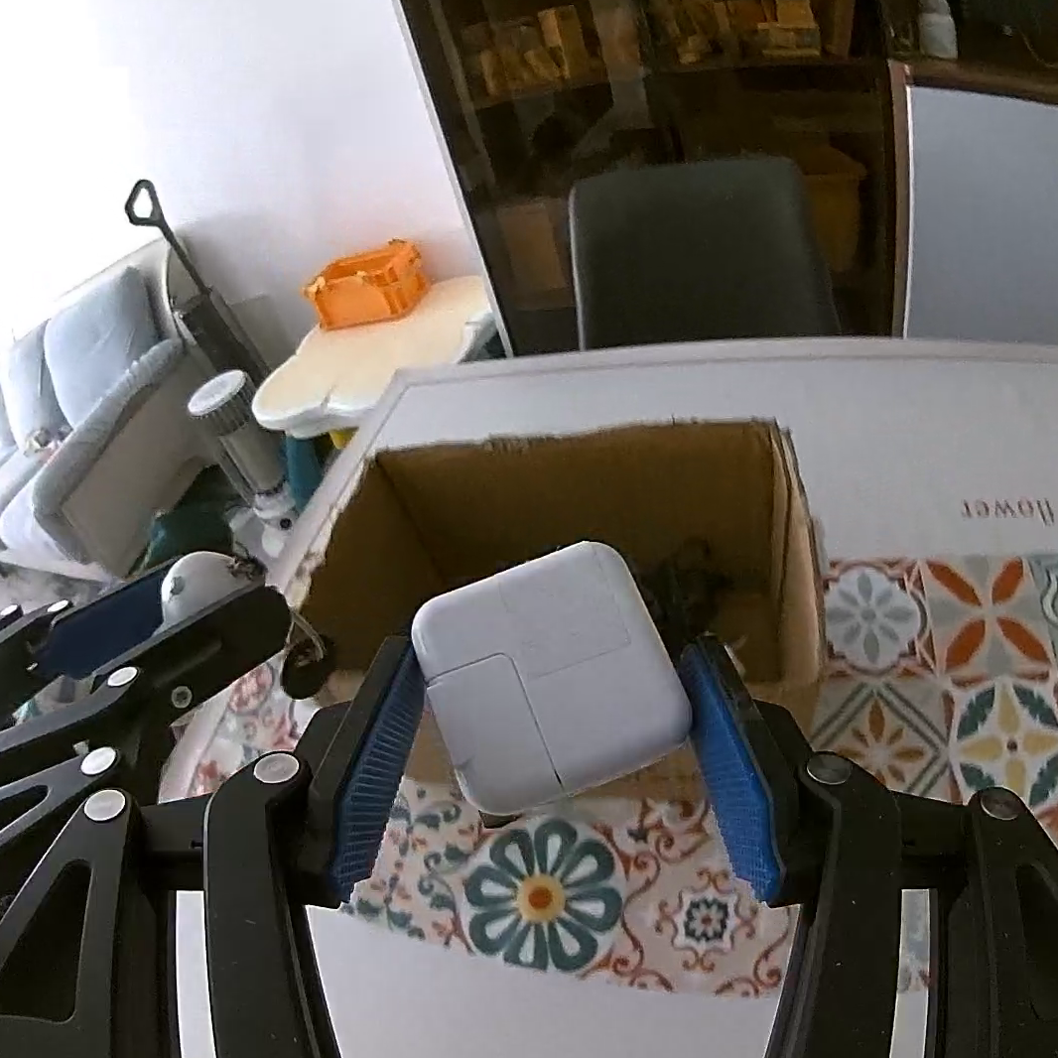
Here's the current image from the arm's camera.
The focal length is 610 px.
[INFO] estimated depth of the white charger block: 10 centimeters
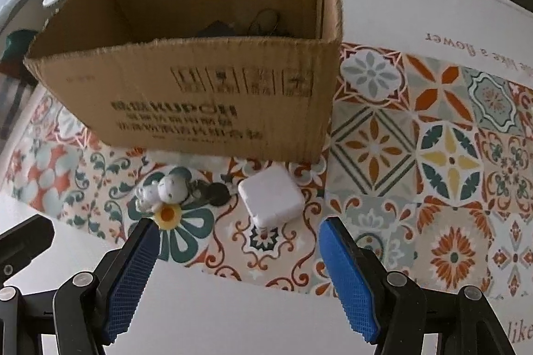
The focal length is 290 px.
[INFO] estimated depth of the white charger block: 22 centimeters
